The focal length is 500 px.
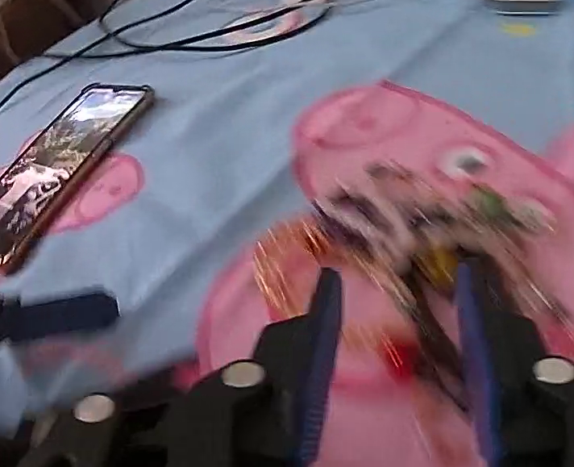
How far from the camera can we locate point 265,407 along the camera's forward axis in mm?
79

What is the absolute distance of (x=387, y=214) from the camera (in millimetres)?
217

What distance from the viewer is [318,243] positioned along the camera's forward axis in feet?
0.703

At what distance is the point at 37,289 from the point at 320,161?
166 millimetres

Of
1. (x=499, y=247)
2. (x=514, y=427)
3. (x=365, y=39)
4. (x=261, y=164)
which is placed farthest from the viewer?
(x=365, y=39)

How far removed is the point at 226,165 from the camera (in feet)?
0.874

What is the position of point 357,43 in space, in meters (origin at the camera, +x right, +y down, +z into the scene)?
(0.047, -0.134, 0.328)

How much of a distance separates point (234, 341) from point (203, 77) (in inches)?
8.52

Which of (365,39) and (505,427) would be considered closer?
(505,427)

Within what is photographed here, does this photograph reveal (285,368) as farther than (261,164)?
No

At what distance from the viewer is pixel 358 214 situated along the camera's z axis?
0.220 m

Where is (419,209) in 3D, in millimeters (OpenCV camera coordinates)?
(58, -10, 213)

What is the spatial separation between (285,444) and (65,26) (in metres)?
0.741

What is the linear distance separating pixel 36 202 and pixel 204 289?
5.59 inches

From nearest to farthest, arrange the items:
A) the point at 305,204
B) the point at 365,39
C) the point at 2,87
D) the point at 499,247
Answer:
the point at 499,247 → the point at 305,204 → the point at 365,39 → the point at 2,87

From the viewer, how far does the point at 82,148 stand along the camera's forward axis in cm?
30.4

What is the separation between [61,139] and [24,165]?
3.3 centimetres

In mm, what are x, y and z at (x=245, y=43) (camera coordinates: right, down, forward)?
(-36, -144, 364)

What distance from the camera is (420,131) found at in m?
0.249

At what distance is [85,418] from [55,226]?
220mm

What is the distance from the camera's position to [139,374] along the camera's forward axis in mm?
193

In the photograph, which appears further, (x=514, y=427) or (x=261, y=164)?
(x=261, y=164)

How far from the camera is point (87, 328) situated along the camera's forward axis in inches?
8.04
